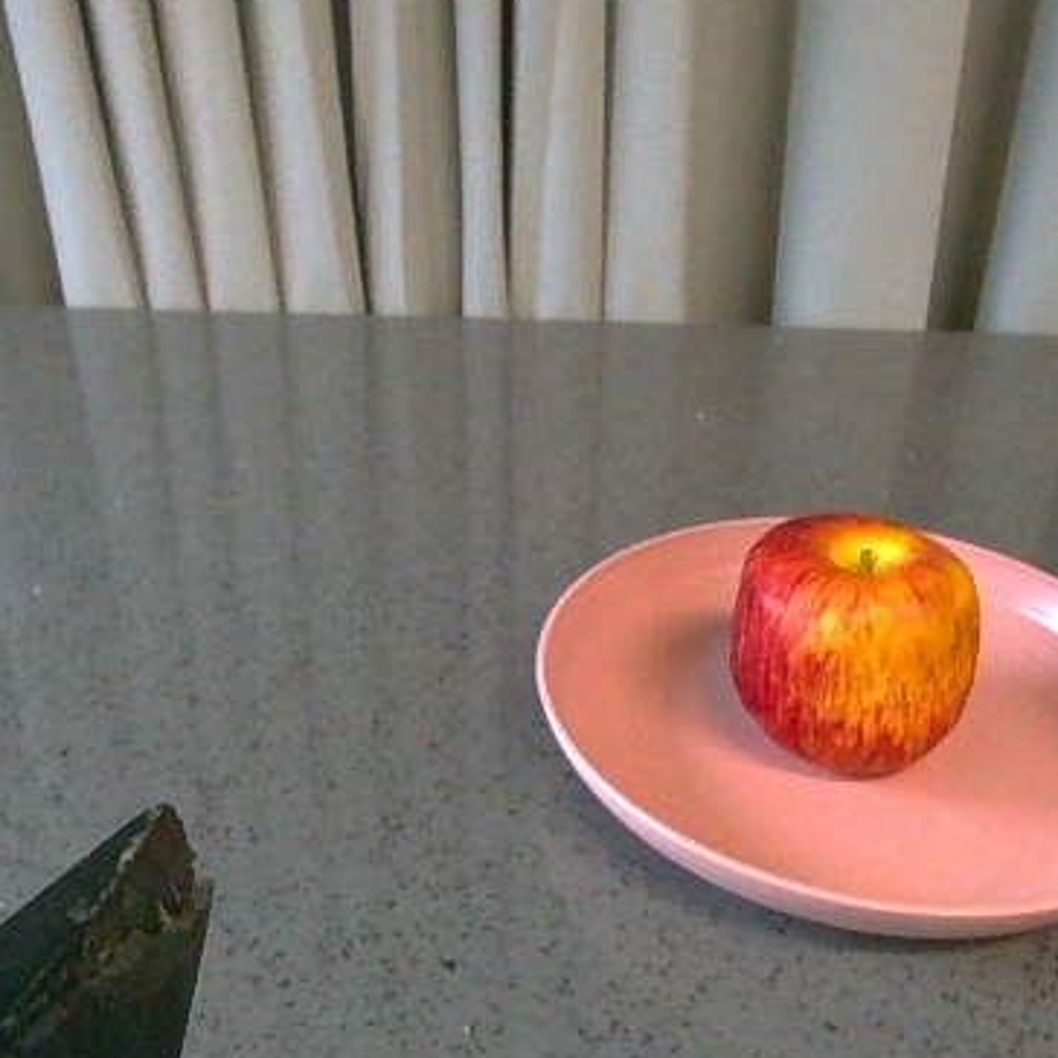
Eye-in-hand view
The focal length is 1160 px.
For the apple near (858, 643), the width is 2.6 inches.
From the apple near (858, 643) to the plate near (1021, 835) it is 2.9 inches.
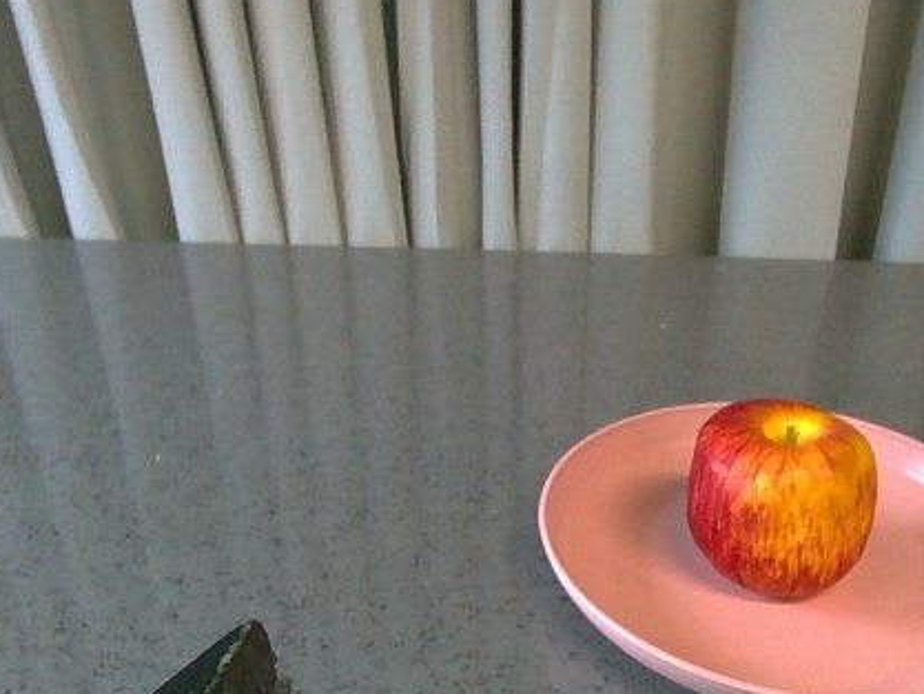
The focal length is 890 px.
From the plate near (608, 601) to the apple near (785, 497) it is 2.9 inches.
